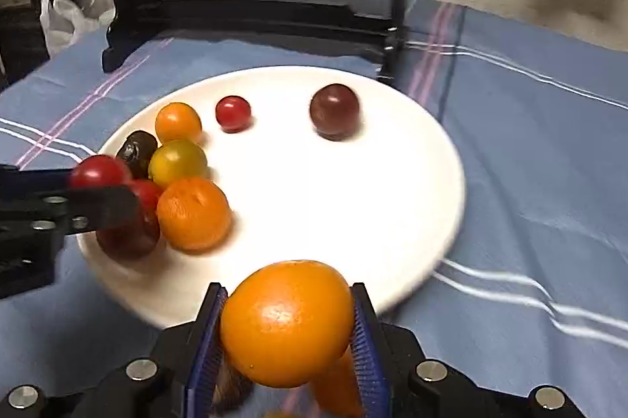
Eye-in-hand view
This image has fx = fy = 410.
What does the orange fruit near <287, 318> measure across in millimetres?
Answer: 34
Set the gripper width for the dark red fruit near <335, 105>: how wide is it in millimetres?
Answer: 38
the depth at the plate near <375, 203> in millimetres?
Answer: 265
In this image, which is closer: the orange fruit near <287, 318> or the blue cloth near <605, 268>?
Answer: orange fruit
